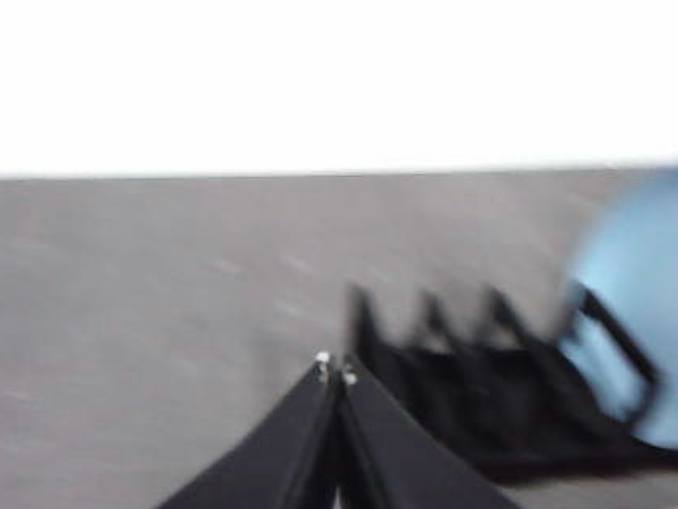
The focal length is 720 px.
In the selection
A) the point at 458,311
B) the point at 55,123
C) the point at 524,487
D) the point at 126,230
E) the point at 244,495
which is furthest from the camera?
the point at 55,123

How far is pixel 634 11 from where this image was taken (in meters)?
0.810

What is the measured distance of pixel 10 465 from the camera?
45.7 centimetres

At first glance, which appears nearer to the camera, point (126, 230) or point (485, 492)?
point (485, 492)

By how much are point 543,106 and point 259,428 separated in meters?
0.822

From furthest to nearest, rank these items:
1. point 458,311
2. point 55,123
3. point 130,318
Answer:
point 55,123 → point 458,311 → point 130,318

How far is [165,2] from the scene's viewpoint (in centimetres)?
73.0

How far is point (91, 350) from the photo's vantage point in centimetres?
55.3

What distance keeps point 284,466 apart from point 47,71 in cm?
75.1

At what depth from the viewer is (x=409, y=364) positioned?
0.513 metres

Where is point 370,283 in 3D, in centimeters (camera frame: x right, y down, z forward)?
(2.9, 2.6, 65.6)

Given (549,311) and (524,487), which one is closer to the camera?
(524,487)

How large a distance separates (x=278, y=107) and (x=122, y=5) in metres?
0.193

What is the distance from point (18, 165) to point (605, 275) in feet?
2.010

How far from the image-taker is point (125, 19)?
0.732 meters

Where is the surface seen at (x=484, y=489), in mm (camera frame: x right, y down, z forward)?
(17, 27, 86)

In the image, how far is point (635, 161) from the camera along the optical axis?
90.7 centimetres

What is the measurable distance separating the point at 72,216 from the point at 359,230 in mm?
288

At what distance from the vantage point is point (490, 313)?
53.6cm

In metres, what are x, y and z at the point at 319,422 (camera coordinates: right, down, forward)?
(-0.003, 0.024, 0.105)

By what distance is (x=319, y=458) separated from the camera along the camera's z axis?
104 millimetres

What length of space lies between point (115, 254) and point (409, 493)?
627 millimetres

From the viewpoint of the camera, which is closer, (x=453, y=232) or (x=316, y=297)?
(x=316, y=297)
